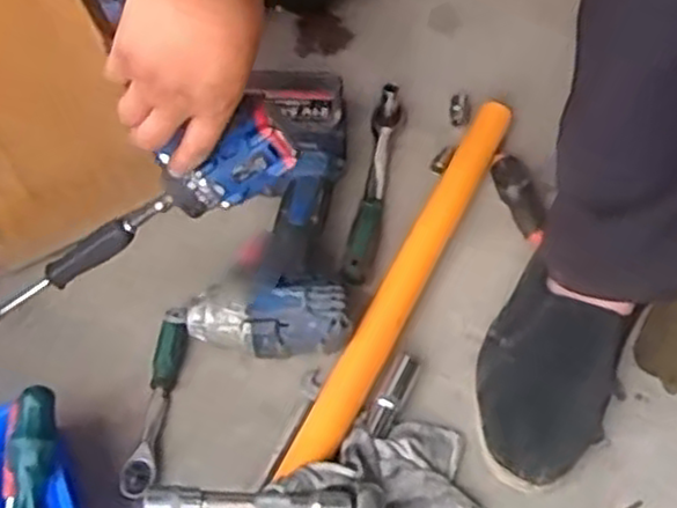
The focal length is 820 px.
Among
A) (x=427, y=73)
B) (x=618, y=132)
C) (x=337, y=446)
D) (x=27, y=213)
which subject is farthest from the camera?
(x=427, y=73)

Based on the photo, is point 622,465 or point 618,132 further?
point 622,465

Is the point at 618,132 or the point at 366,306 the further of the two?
the point at 366,306

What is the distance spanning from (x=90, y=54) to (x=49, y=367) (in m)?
0.265

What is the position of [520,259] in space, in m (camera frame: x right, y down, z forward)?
(0.162, 0.005, 0.739)

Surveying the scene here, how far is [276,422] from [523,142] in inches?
14.74

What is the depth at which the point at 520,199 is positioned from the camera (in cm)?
75.4

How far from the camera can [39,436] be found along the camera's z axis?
567 millimetres

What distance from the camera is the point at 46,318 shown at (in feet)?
2.389

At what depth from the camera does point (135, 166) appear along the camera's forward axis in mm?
732

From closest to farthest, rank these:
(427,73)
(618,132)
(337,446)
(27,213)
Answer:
(618,132) < (337,446) < (27,213) < (427,73)

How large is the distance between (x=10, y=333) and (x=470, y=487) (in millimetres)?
415

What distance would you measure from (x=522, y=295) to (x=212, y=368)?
264 mm

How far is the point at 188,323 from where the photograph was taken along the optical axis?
66.5cm

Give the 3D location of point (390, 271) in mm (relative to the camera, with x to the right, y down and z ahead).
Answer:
(45, 15, 707)

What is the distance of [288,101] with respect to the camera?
73.2 centimetres

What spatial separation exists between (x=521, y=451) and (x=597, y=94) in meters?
0.268

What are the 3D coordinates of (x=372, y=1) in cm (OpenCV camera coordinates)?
(3.6, -27.0, 89.5)

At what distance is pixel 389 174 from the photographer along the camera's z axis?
2.577ft

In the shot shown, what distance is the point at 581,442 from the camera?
62.5 cm

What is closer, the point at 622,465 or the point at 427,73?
the point at 622,465

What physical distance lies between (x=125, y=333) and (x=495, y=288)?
328mm

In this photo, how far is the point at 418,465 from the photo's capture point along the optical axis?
2.065ft
